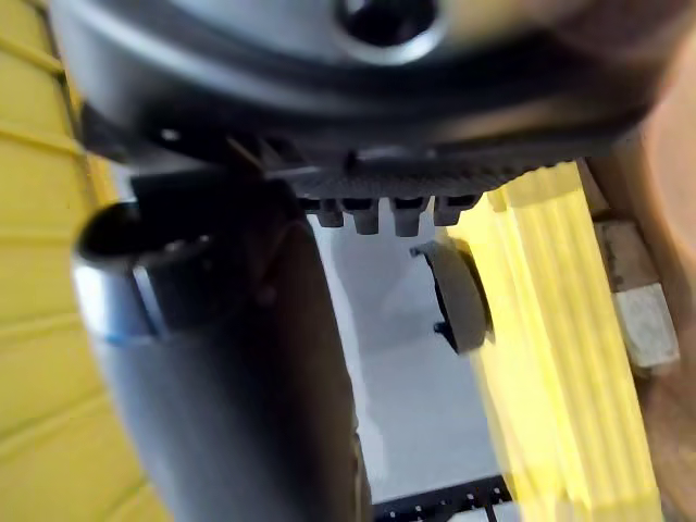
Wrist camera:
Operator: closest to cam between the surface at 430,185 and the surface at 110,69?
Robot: surface at 110,69
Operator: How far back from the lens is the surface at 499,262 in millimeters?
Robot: 196
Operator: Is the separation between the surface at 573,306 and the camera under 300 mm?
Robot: yep
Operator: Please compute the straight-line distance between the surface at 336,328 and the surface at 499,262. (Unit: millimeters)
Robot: 148
